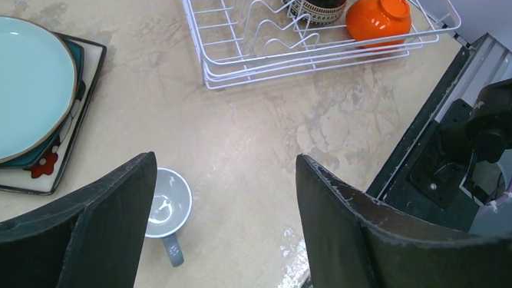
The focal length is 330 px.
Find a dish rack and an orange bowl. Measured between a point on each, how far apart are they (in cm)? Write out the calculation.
Dish rack: pixel (258, 44), depth ~ 54.4 cm
Orange bowl: pixel (378, 15), depth ~ 52.2 cm
Difference in the image plane ~ 19.5 cm
Depth difference = 54.4 - 52.2 = 2.2 cm
Total distance = sqrt(difference in the image plane**2 + depth difference**2) = sqrt(19.5**2 + 2.2**2) = 19.6 cm
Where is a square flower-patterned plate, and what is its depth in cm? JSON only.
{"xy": [37, 180], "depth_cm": 37.9}
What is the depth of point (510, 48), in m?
0.653
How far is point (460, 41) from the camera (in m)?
0.672
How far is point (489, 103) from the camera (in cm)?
43.1
